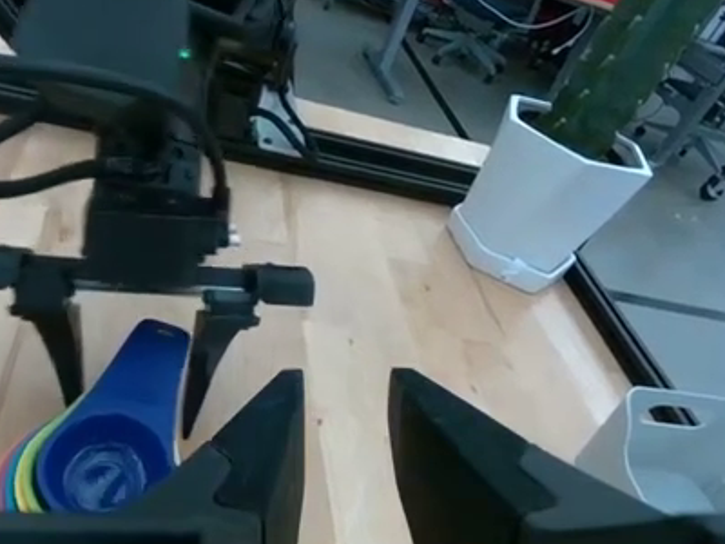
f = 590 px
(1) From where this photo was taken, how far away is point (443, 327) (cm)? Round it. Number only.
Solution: 49
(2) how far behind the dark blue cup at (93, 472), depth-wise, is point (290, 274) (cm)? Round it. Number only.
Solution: 7
